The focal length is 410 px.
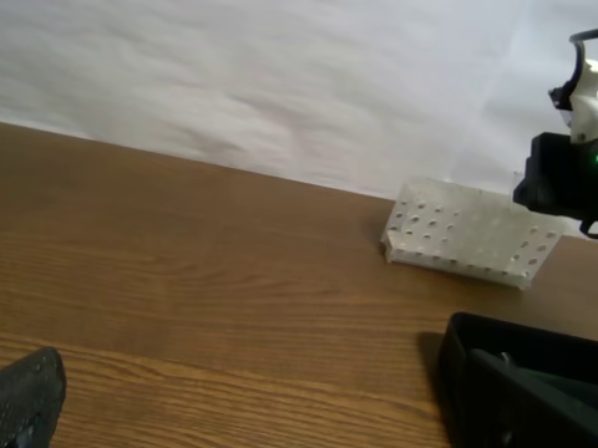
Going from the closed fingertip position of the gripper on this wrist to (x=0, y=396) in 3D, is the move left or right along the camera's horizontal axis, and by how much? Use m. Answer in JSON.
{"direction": "left", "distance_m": 0.047}

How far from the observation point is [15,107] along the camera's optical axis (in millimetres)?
568

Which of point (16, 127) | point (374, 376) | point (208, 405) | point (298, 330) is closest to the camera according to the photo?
point (208, 405)

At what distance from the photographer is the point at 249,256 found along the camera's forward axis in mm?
438

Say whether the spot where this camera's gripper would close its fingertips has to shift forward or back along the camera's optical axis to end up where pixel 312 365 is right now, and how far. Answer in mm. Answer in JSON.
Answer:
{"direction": "forward", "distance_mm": 234}

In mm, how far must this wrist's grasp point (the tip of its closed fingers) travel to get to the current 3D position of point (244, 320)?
265

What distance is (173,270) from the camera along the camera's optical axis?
1.262 ft

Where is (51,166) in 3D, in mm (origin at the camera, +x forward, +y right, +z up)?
(498, -325, 76)

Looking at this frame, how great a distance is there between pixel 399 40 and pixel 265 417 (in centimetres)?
49.2

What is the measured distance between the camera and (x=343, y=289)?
0.431m

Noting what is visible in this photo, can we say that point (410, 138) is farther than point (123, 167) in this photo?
Yes

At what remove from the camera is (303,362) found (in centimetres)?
33.0

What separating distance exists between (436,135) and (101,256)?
1.615 ft

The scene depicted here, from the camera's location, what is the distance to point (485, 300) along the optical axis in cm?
48.0

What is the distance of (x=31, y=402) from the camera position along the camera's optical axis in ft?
0.263

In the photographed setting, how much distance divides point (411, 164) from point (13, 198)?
0.542 m

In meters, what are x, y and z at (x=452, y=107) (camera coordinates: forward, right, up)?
(0.601, 0.218, 0.167)

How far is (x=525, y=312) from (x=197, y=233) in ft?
1.242

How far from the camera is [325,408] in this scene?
0.297 meters

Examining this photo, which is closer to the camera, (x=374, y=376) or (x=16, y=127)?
(x=374, y=376)

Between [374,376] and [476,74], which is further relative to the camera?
[476,74]

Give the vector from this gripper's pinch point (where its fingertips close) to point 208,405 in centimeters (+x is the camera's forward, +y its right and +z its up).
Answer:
(17.8, -5.3, -9.0)

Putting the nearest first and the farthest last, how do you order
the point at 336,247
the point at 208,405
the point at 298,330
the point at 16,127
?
the point at 208,405
the point at 298,330
the point at 336,247
the point at 16,127

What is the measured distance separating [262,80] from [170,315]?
0.368 meters

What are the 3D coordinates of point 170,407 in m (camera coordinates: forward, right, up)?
(0.264, -0.087, -0.124)

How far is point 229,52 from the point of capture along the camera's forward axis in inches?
21.46

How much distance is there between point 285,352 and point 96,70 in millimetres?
477
